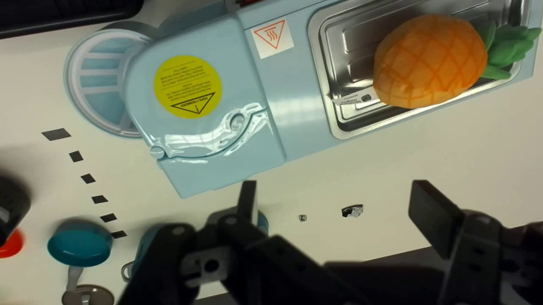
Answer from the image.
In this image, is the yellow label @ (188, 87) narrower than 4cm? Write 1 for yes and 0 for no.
0

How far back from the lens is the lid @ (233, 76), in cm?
approx. 30.8cm

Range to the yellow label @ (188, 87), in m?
approx. 0.307m

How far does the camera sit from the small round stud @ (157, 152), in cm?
approx. 34.1cm

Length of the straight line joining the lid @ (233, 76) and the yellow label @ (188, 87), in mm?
approx. 46mm

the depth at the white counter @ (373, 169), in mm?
approx. 663mm

